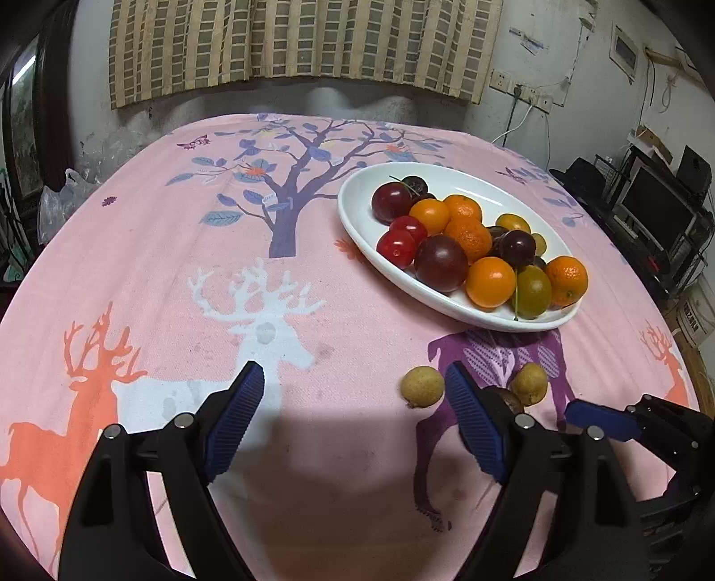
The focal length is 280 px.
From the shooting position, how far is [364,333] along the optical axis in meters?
0.177

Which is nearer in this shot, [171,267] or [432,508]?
[432,508]

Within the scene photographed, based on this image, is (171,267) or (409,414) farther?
(171,267)

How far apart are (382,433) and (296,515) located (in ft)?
0.212

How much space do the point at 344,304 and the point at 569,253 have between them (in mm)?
253

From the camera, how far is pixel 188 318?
0.165 m

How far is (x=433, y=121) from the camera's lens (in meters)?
0.892

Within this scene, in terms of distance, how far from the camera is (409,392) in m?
0.140

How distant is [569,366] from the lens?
17.3cm

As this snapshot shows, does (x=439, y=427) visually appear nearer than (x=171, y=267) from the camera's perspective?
Yes

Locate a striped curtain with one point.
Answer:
[291, 40]

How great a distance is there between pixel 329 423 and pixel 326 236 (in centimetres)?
15.8

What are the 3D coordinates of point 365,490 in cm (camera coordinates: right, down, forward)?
(0.6, 9.9, 11.3)

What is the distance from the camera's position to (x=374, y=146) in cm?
40.5

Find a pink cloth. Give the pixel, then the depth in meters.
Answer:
[178,267], 0.193 meters

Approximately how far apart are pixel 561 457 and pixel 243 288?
205 millimetres

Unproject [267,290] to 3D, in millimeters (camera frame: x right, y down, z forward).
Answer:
(-63, -3, 193)

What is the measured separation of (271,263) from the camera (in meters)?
0.213

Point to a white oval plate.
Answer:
(357, 223)

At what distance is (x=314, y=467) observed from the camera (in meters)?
0.119
